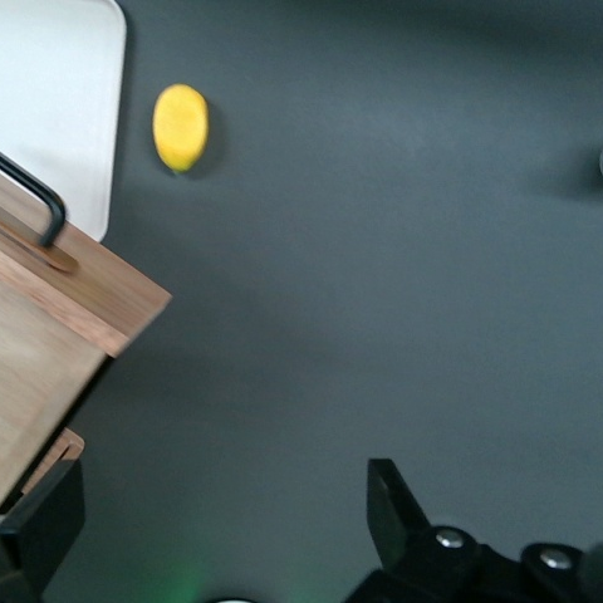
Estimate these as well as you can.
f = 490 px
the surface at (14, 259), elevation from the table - 11.7 in
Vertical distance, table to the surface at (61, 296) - 11.9 in
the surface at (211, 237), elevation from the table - 0.0 in
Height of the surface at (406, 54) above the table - 0.0 in
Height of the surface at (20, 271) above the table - 11.8 in
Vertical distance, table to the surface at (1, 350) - 8.5 in
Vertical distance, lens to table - 21.7 in
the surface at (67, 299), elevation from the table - 11.9 in
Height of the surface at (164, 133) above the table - 1.6 in
